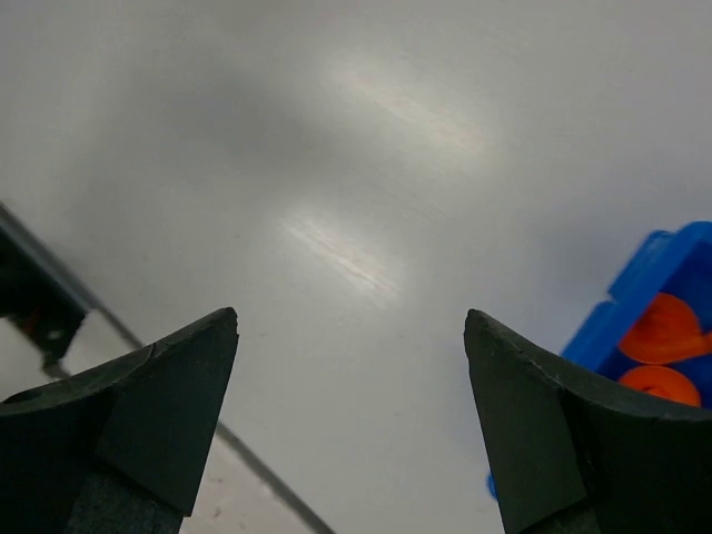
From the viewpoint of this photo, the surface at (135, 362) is 9.6 centimetres away.
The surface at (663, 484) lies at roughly 5.4 centimetres from the camera.
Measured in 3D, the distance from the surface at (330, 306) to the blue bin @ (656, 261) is 24.9 centimetres.
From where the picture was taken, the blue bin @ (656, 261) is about 22.5 centimetres away.
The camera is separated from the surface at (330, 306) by 39.0 centimetres.
